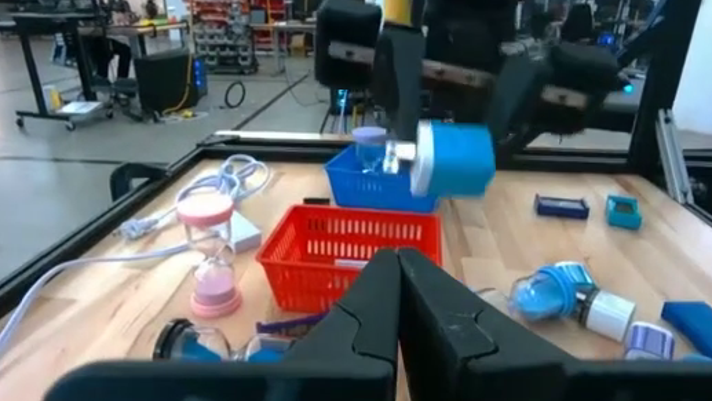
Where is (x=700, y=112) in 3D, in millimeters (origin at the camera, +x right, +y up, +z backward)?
(2639, 676, -3360)

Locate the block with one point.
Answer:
(455, 160)

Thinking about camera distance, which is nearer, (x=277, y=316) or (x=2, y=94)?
(x=277, y=316)

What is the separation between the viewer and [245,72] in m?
5.546

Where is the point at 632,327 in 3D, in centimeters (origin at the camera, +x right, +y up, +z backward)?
(20.9, -9.6, -33.6)

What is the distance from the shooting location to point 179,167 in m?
0.691

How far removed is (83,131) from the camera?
3.907 metres

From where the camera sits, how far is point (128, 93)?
4.353 m

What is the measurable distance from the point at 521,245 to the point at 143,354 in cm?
39.0

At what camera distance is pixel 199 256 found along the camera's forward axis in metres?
0.479

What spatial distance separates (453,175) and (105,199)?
2.880 metres

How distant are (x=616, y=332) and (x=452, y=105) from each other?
229 millimetres

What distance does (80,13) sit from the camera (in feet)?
11.898

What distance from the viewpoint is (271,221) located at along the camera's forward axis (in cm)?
55.9

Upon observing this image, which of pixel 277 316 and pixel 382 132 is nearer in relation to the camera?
pixel 277 316

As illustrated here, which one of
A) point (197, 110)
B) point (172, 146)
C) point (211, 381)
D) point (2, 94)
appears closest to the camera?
point (211, 381)

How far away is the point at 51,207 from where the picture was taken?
2.549 m

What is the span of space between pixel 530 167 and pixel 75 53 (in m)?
4.374
